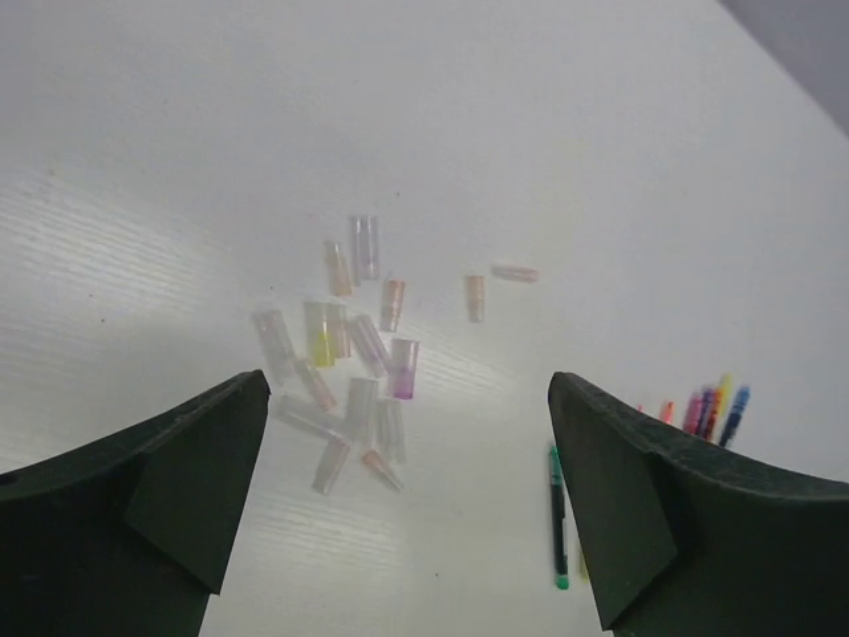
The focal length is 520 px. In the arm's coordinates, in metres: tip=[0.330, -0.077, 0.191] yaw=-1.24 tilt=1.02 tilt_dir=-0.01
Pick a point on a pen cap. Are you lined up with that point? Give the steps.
Pen cap: pixel (279, 351)
Going straight down, the gripper lands at: (276, 365)
Error right in the picture ≈ 0.002 m
Error up in the picture ≈ 0.009 m
Picture right, in the arm's axes = (cos(yaw), sin(yaw)) = (cos(-1.24), sin(-1.24)) = (0.325, -0.946)
Picture up, in the arm's axes = (-sin(yaw), cos(yaw)) = (0.946, 0.325)
Move = error right × picture right + error up × picture up = 0.002 × (0.325, -0.946) + 0.009 × (0.946, 0.325) = (0.009, 0.001) m
Goal = tip + move = (0.330, -0.077) + (0.009, 0.001) = (0.339, -0.076) m
Length of the move = √(0.009² + 0.001²) = 0.009 m
Lined up (within 0.02 m)? 0.009 < 0.02, so yes
